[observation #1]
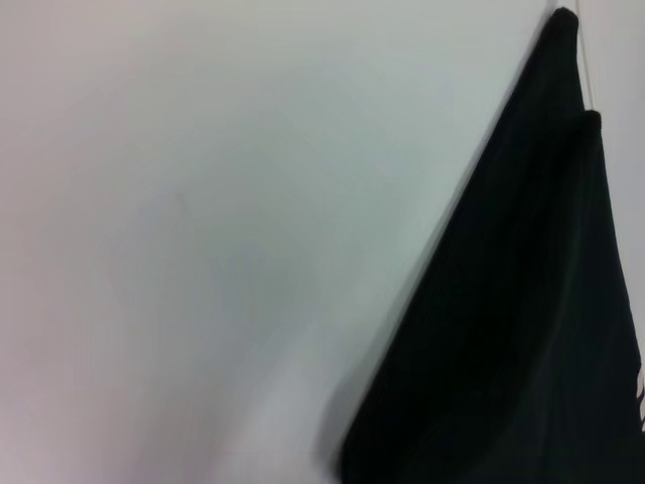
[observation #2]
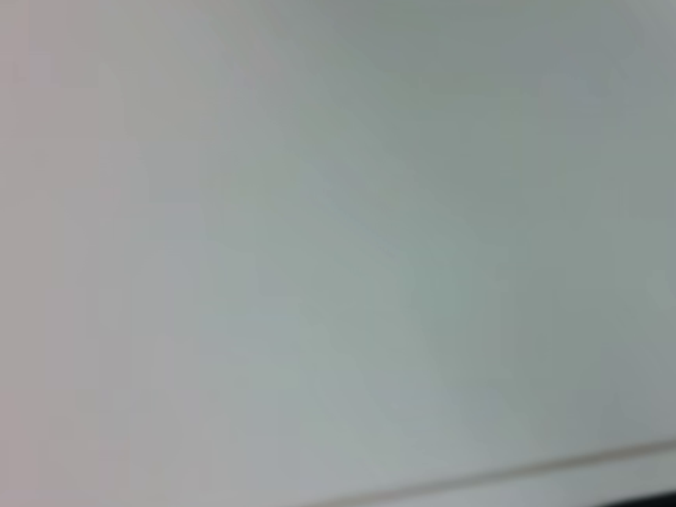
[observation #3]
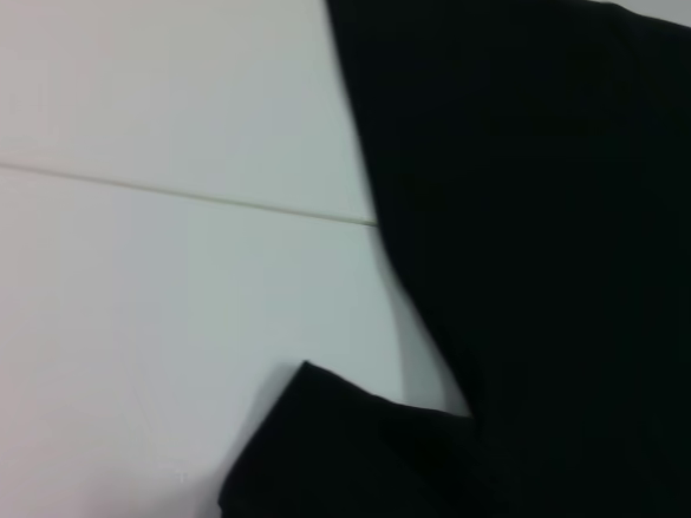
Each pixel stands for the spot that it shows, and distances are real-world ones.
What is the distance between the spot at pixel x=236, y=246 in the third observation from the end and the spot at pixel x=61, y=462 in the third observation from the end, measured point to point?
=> around 5.8cm
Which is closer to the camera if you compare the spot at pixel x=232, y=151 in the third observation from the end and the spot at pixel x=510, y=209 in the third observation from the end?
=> the spot at pixel x=232, y=151 in the third observation from the end
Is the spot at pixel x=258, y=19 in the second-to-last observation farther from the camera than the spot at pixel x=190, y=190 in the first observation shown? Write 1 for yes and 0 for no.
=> 1
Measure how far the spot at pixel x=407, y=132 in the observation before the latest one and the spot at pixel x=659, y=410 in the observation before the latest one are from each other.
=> around 19.4cm
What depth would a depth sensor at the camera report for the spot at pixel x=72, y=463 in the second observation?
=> around 30.3cm
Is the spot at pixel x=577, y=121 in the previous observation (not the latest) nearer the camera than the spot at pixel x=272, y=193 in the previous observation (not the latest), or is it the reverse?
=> the spot at pixel x=272, y=193 in the previous observation (not the latest)
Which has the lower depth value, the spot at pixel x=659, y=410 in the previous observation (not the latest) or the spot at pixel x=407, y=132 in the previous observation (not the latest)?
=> the spot at pixel x=659, y=410 in the previous observation (not the latest)
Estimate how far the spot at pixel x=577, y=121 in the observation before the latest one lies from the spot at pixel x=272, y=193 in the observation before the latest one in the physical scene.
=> around 18.5cm
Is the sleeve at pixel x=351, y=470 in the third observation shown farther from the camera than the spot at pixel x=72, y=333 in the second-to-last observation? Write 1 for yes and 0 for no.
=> 0
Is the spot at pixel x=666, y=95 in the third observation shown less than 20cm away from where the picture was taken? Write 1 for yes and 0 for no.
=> 0
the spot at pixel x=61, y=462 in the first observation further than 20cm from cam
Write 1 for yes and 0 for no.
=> 0
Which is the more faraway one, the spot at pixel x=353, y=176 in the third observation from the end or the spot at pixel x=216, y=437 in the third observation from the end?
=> the spot at pixel x=353, y=176 in the third observation from the end
